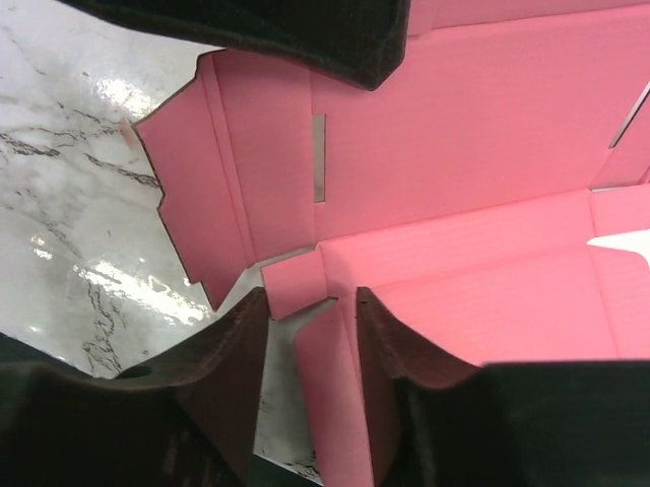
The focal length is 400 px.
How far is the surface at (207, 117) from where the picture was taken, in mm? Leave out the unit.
99
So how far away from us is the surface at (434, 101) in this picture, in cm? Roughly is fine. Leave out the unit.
12
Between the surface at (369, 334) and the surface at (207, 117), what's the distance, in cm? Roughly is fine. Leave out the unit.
7
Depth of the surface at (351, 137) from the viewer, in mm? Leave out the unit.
123
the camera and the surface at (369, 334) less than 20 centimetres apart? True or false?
True
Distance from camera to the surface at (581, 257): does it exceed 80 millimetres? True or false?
True
